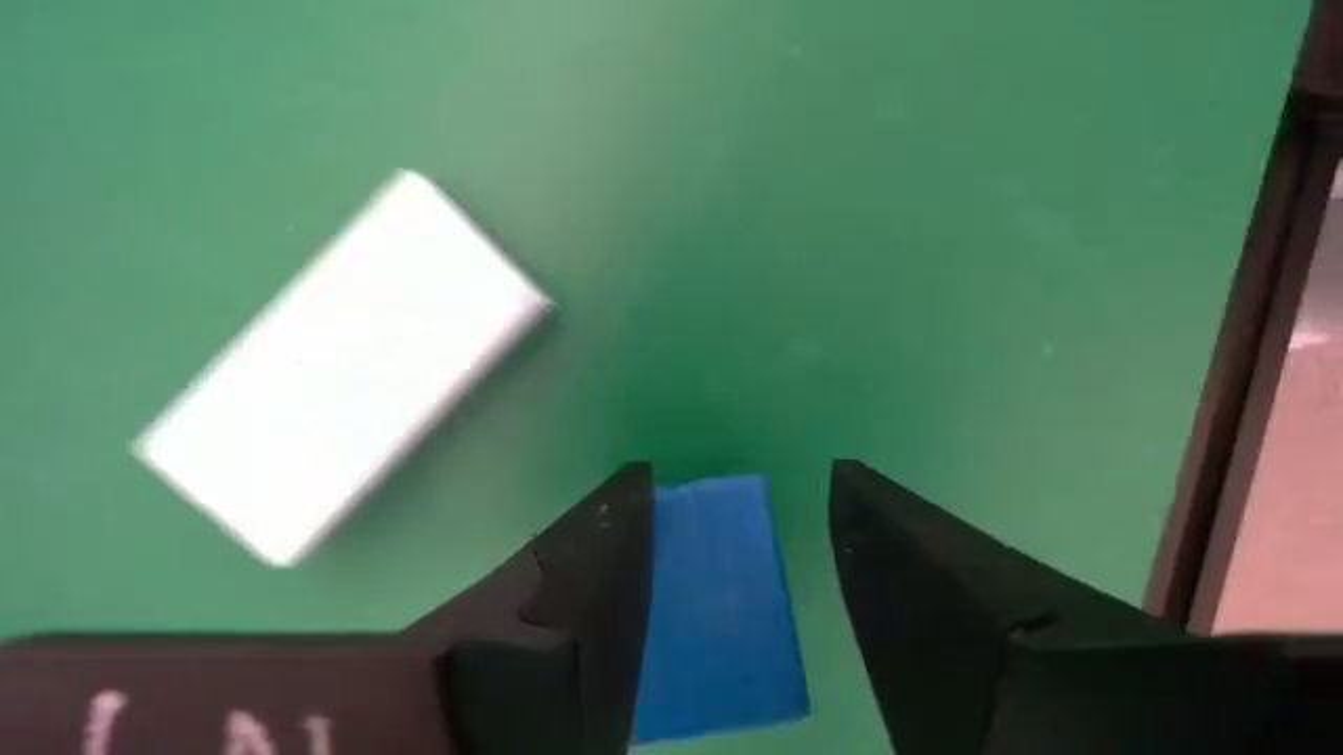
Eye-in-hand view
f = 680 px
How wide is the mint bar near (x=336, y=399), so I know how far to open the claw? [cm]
Approx. 3.0 cm
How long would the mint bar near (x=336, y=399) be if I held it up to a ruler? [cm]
Approx. 5.9 cm
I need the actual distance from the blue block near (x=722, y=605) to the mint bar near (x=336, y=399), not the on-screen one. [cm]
Approx. 6.5 cm
